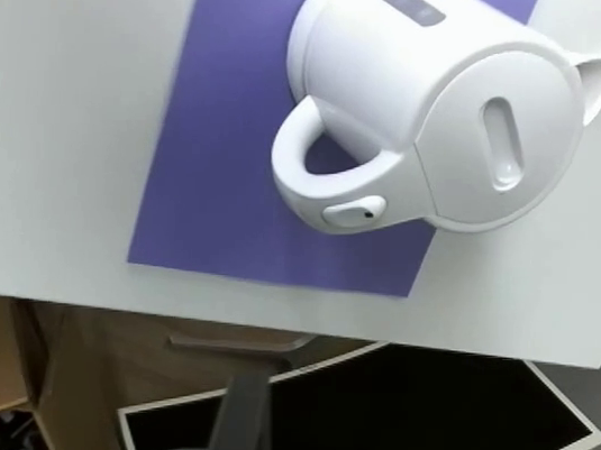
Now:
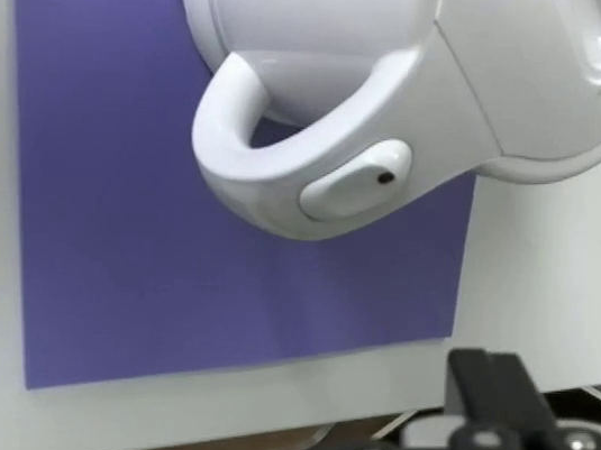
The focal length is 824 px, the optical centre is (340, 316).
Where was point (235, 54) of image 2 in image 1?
[310, 97]
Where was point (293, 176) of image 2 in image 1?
[320, 200]
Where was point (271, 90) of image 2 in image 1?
[326, 125]
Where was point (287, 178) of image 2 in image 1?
[316, 200]
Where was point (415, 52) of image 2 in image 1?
[400, 155]
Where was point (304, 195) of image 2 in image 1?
[324, 211]
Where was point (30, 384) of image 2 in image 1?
[130, 259]
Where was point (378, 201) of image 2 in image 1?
[363, 224]
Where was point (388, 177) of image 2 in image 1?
[369, 214]
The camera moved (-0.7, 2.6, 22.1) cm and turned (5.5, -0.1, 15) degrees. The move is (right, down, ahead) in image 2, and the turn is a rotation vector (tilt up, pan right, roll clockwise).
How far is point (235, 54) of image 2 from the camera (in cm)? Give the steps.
Same point in image 1: (310, 97)
Lens distortion: small
With the camera's turn undone = (310, 97) rotated by (-5.5, 0.1, -15) degrees = (268, 194)
Shift in y = 194 - 54 = 140 px
Pixels from centre = 194 - 316 = -122 px
Depth = (focal length * move down - pixels from centre * move ahead) / shift = (824 * 2.6 - (-122) * 22.1) / 140 = (2142.4 - (-2696.2)) / 140 = 4838.6 / 140 = 34.6 cm
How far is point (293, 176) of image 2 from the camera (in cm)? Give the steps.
Same point in image 1: (320, 200)
Lens distortion: small
With the camera's turn undone = (320, 200) rotated by (-5.5, 0.1, -15) degrees = (303, 288)
Shift in y = 288 - 176 = 112 px
Pixels from centre = 288 - 316 = -28 px
Depth = (focal length * move down - pixels from centre * move ahead) / shift = (824 * 2.6 - (-28) * 22.1) / 112 = (2142.4 - (-618.8)) / 112 = 2761.2 / 112 = 24.7 cm
